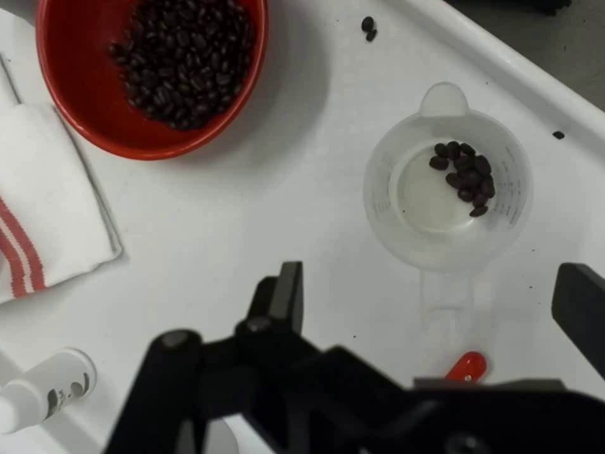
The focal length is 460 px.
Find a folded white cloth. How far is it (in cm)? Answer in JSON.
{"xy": [62, 208], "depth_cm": 36.4}
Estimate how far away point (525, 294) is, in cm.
30.9
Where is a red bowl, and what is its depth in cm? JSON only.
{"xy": [80, 81], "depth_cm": 32.8}
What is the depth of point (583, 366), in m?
0.31
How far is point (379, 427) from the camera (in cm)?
8.0
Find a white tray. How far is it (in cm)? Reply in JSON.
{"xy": [237, 214], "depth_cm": 34.6}
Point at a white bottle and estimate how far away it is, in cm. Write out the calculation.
Pixel: (53, 384)
Opposite edges: (27, 370), (53, 414)
Apparent size = √((53 − 27)² + (414 − 370)²) = 51 px
Actual size ≈ 3.8 cm
Distance from the camera = focal length × actual size ÷ apparent size = 460 × 3.8 ÷ 51 = 34.3 cm
